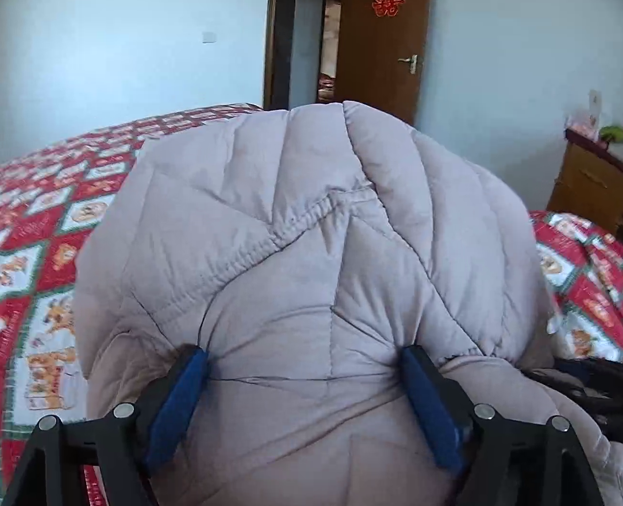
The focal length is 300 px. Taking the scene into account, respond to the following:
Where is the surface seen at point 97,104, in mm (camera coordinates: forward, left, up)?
(1382, 1380, 1009)

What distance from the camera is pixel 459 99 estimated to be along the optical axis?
1595 millimetres

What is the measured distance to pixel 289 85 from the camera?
3635mm

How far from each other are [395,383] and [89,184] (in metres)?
0.492

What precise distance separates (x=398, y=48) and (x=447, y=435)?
2.362 metres

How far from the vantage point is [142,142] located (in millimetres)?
584

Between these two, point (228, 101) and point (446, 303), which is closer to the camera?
point (446, 303)

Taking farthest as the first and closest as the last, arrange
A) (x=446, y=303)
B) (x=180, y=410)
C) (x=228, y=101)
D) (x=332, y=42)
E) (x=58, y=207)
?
1. (x=332, y=42)
2. (x=228, y=101)
3. (x=58, y=207)
4. (x=446, y=303)
5. (x=180, y=410)

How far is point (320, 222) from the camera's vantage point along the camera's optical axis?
121 mm

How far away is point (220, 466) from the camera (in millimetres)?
76

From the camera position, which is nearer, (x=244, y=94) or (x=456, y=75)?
(x=456, y=75)

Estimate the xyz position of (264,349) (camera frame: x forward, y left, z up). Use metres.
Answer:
(0.106, 0.017, -0.036)

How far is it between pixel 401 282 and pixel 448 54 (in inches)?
85.37

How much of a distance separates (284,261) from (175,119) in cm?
95.1

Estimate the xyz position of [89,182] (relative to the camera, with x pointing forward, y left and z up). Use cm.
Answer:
(37.0, 35.7, 12.1)

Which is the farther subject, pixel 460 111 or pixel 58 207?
pixel 460 111

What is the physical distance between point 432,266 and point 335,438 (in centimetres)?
7.7

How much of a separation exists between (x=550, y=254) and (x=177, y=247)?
378 millimetres

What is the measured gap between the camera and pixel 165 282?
0.362ft

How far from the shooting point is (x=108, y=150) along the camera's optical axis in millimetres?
544

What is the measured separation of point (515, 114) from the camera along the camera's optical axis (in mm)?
1295

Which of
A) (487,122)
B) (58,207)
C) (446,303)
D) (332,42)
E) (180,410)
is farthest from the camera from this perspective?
(332,42)

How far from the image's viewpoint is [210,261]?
0.113 metres
